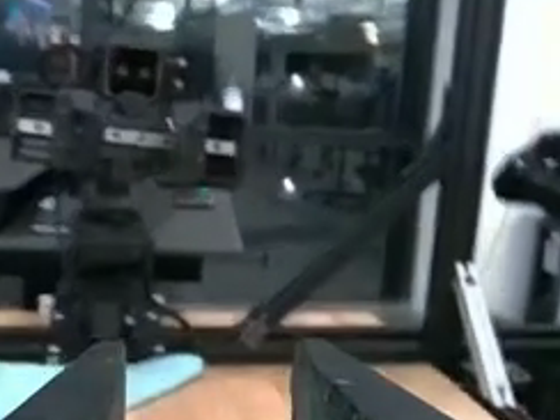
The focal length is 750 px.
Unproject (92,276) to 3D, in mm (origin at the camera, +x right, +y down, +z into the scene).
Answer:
(-189, 67, 727)

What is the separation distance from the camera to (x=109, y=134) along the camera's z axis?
567 millimetres

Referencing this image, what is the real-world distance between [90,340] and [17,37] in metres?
0.541

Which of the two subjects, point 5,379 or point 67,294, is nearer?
point 5,379

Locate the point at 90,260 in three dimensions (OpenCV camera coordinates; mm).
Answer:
(-188, 50, 715)

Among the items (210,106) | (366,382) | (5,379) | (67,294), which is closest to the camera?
(366,382)

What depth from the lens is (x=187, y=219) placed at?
1.186 metres

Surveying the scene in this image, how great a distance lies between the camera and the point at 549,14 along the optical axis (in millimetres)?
3090

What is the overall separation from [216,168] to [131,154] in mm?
73

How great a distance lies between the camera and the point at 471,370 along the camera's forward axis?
0.808m

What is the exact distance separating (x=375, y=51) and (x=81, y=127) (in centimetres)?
322.1

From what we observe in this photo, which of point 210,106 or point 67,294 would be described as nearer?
point 210,106

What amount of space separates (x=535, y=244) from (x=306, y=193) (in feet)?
3.526

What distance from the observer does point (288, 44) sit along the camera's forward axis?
3.508m

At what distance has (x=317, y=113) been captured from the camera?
363.5cm

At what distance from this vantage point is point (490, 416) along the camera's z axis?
2.308 feet

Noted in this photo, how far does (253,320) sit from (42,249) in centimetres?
37.4

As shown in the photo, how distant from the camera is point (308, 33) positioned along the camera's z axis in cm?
352.2

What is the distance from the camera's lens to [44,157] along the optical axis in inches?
21.97

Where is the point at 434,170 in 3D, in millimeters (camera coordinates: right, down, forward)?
(149, -38, 781)

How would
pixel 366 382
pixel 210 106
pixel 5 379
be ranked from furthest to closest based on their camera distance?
pixel 5 379, pixel 210 106, pixel 366 382

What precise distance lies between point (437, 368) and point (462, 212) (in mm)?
167

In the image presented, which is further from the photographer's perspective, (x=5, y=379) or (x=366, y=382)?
(x=5, y=379)
